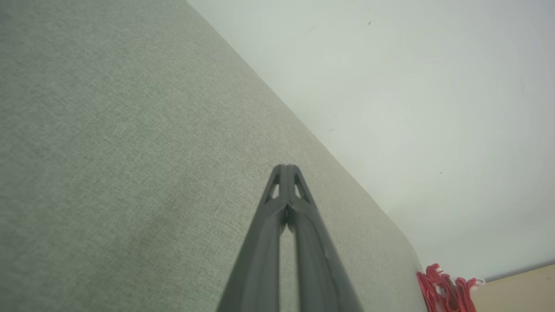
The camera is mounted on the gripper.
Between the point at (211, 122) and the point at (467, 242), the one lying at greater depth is the point at (467, 242).
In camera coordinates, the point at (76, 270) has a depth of 10.9 cm.
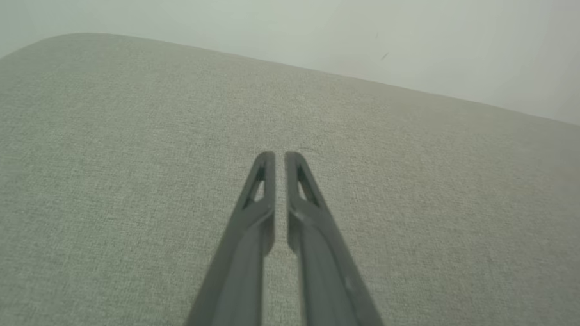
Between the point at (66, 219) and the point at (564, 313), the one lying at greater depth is the point at (564, 313).
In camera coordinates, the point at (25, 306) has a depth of 15.0 cm.
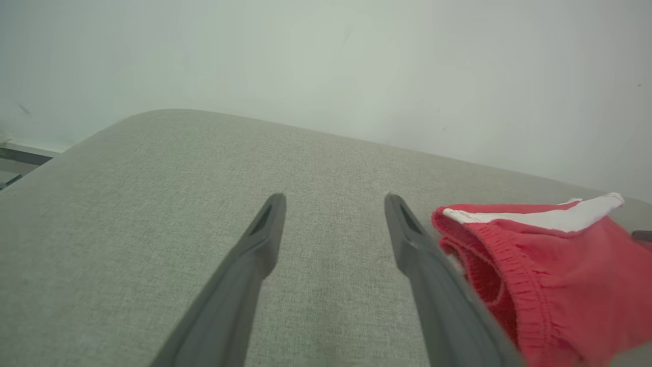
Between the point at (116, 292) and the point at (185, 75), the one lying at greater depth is the point at (185, 75).
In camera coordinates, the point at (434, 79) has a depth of 52.1 cm.
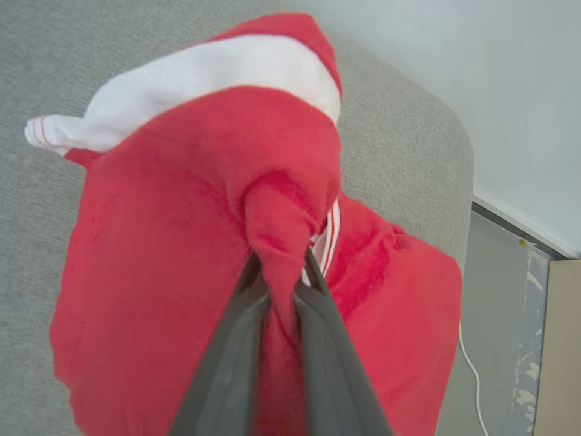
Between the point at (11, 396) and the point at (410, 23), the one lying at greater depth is the point at (410, 23).
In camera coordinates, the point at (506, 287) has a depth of 81.7 cm.
